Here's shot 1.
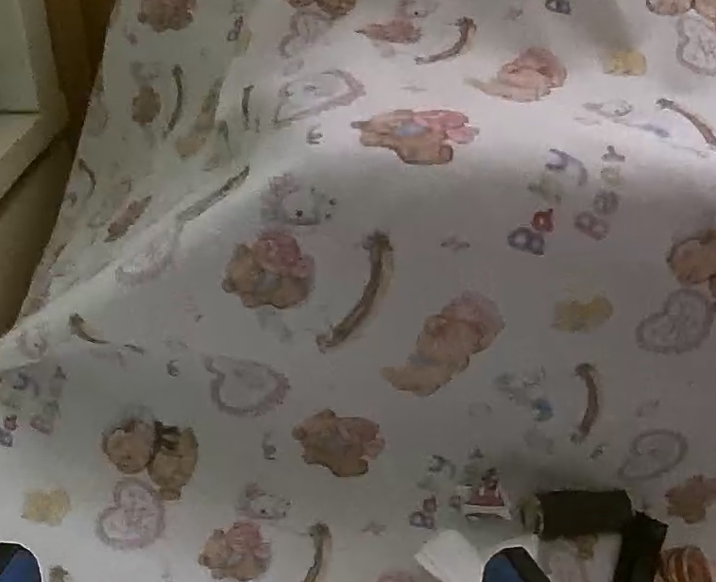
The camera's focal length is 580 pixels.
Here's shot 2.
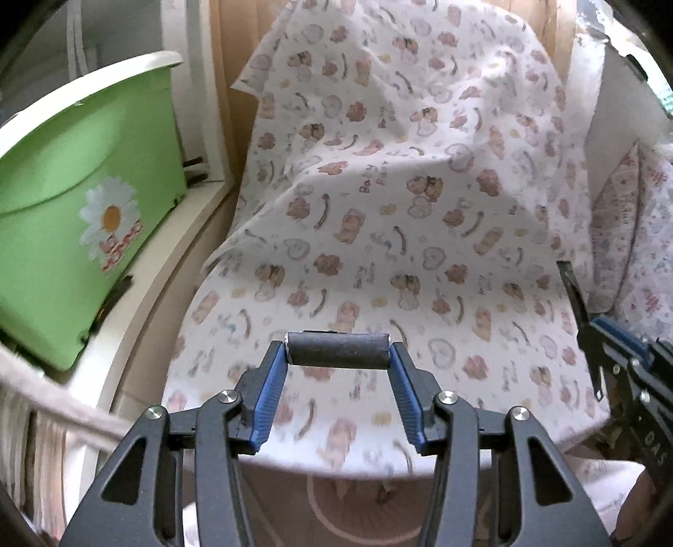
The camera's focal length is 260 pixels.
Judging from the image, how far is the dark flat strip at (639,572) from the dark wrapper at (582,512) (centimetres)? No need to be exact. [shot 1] 4 centimetres
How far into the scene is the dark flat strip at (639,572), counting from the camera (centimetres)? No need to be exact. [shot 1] 20 centimetres
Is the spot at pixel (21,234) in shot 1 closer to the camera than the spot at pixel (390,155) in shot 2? Nope
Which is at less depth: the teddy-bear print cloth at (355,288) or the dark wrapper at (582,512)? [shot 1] The teddy-bear print cloth
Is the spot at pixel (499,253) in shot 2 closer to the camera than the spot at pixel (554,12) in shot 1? Nope
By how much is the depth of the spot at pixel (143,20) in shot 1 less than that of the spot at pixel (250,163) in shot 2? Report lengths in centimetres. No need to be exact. 12 centimetres
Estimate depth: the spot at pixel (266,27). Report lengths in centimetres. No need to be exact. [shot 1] 24 centimetres
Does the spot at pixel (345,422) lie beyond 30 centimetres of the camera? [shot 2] Nope
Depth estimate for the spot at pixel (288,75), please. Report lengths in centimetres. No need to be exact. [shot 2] 29 centimetres
